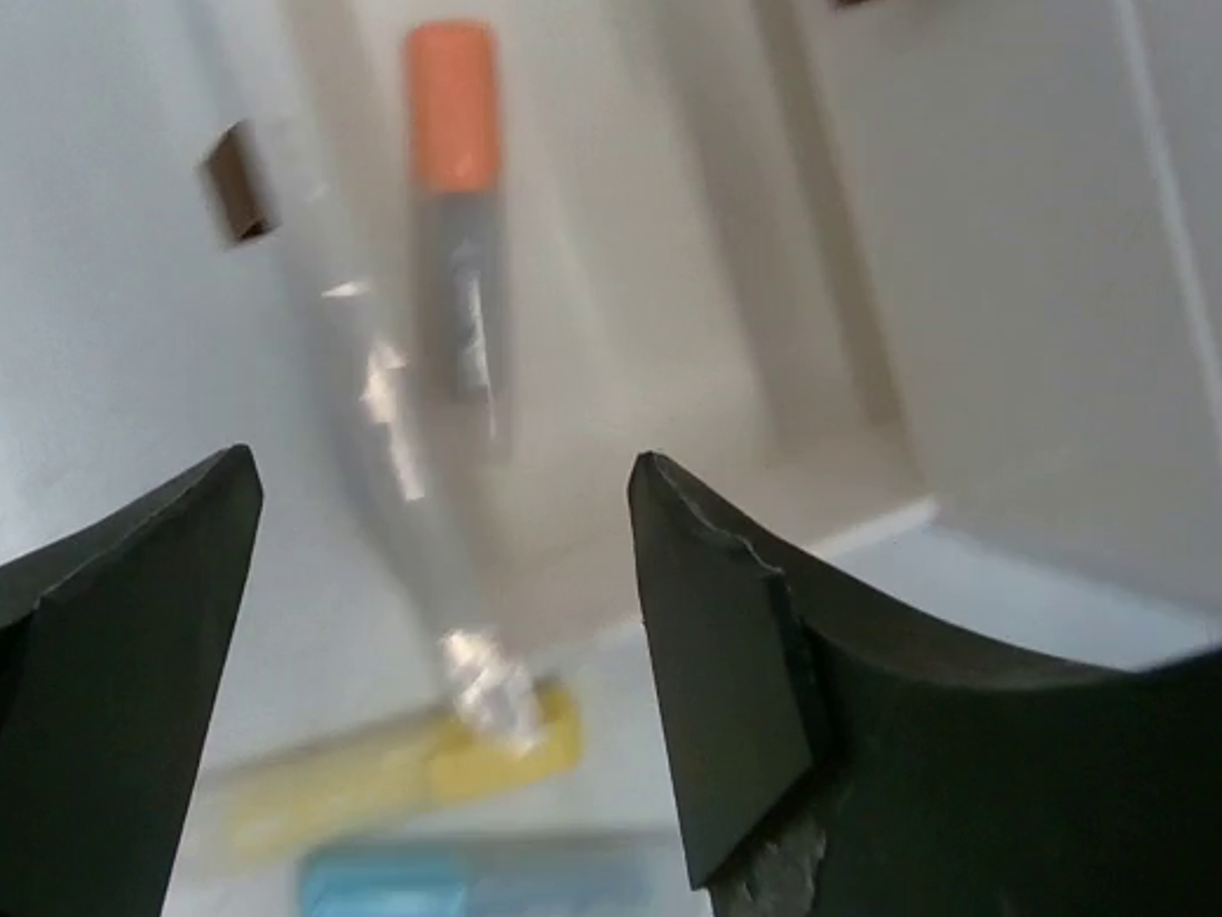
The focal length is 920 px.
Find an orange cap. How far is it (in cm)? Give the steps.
Position in the image: (451, 52)
Opposite edges: (448, 21), (460, 192)
Size in pixels = √((460 − 448)² + (192 − 21)²) = 171 px
True size ≈ 4.5 cm
Depth = focal length × true size ÷ size in pixels = 920 × 4.5 ÷ 171 = 24.2 cm
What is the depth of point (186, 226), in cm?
25.1
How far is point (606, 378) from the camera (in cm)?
27.4
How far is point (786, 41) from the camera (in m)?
0.267
